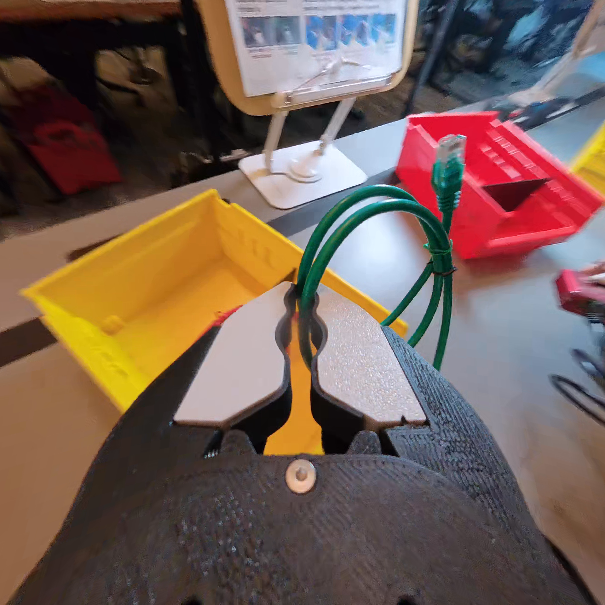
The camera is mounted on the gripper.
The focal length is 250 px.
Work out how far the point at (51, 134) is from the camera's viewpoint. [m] Looks like 1.176 meters.
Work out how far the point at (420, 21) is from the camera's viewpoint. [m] Looks like 3.615 meters.
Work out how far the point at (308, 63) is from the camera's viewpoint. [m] Looks like 0.336 meters.
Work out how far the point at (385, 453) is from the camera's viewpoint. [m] Looks like 0.060 meters.
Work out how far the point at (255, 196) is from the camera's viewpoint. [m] Looks like 0.470 meters.
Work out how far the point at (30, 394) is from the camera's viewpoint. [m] Looks like 0.272 meters.
